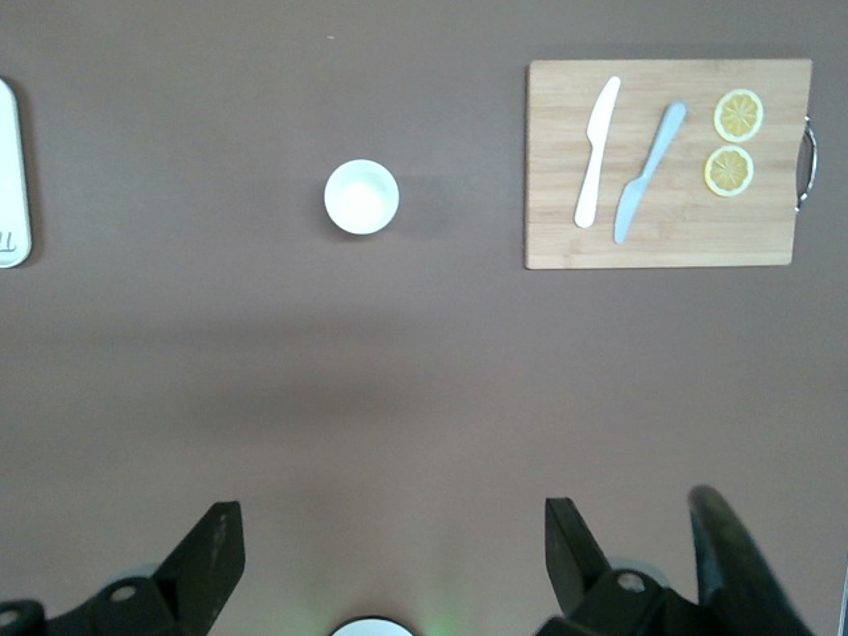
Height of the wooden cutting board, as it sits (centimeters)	1.6
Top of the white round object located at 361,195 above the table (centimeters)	7.3
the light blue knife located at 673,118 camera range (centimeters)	58.6
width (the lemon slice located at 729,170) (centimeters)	6.1
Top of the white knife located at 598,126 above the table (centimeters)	1.8
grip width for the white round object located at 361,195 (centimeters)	7.7
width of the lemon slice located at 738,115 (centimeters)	5.8
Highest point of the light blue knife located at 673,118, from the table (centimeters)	1.9
